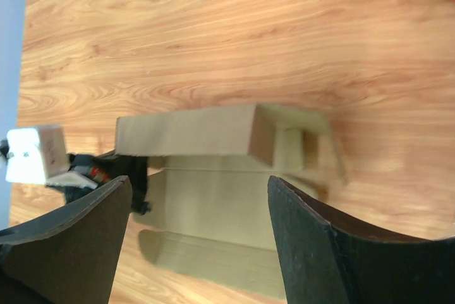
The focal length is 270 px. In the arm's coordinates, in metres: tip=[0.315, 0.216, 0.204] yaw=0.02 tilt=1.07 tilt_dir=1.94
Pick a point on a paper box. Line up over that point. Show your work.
Paper box: pixel (217, 149)
Spot straight below the gripper: (285, 177)
Offset right in the picture ≈ -0.031 m
Offset up in the picture ≈ 0.028 m
Picture right, in the arm's axes = (cos(yaw), sin(yaw)) = (cos(0.02), sin(0.02)) = (1.000, 0.020)
Picture up, in the arm's axes = (-sin(yaw), cos(yaw)) = (-0.020, 1.000)
Move = offset right · picture right + offset up · picture up = -0.031 · (1.000, 0.020) + 0.028 · (-0.020, 1.000) = (-0.032, 0.027) m
Goal = tip + move = (0.315, 0.216) + (-0.032, 0.027) = (0.283, 0.243) m
Length of the move = √((-0.032)² + 0.027²) = 0.042 m
Lined up before moving (within 0.02 m)? 0.042 ≥ 0.02, so no
